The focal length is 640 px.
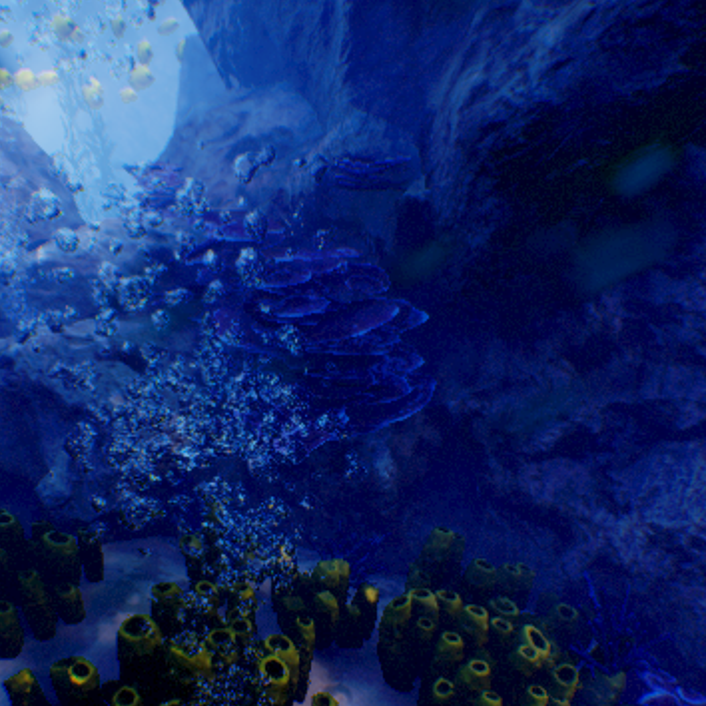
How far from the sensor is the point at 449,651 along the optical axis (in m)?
3.13

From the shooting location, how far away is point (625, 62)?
3.91 m

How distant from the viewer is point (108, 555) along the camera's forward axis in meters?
4.57

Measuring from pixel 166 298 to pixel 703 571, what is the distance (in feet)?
17.4

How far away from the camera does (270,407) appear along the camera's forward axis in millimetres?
5099

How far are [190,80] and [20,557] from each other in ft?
50.1

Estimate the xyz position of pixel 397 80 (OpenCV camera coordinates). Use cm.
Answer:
(41, -263, 688)

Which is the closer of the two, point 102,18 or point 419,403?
point 419,403

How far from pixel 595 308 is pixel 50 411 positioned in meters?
4.20

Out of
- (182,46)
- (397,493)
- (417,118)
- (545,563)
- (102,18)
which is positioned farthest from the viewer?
(102,18)

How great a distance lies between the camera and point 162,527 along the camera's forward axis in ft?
16.8

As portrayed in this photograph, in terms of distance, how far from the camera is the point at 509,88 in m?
4.31

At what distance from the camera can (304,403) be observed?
16.3 feet

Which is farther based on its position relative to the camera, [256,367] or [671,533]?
[256,367]

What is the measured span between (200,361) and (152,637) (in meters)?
3.66

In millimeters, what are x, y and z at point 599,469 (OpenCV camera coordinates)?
(1767, 876, 4673)

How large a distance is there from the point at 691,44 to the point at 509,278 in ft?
5.68

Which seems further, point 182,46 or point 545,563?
point 182,46

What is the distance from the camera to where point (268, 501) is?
5579 millimetres

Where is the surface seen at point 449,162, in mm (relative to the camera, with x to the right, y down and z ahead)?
(676, -1328, 4948)

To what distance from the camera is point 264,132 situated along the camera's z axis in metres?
9.77

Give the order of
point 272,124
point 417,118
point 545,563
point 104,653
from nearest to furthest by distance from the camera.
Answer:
point 104,653 → point 545,563 → point 417,118 → point 272,124

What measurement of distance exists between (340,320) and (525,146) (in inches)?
67.9
